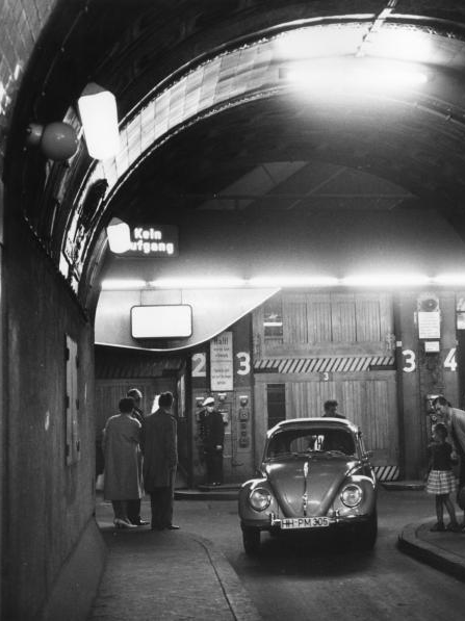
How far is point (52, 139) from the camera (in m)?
5.637
